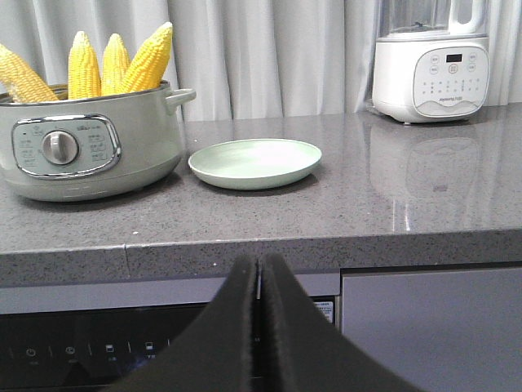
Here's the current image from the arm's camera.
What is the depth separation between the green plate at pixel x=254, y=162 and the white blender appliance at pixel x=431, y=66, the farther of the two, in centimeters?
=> about 13.2 cm
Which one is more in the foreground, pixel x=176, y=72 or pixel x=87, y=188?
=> pixel x=87, y=188
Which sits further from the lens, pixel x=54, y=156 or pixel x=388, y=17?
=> pixel x=388, y=17
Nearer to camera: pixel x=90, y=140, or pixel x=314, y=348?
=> pixel x=314, y=348
